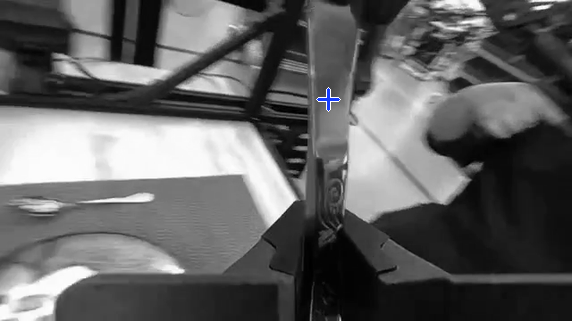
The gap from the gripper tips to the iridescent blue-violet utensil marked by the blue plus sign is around 5.2 centimetres.
